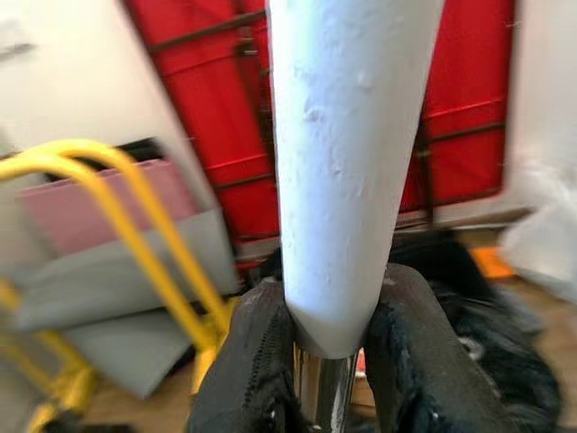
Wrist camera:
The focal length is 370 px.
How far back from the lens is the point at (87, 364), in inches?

Around 43.9 inches.

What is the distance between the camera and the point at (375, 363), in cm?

Around 7.6 centimetres.

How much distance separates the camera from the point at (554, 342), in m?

Around 0.858 metres.

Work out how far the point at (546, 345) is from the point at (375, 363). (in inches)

Around 40.0 inches.

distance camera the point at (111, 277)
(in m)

Around 0.955 metres.

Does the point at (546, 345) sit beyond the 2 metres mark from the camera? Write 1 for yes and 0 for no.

0

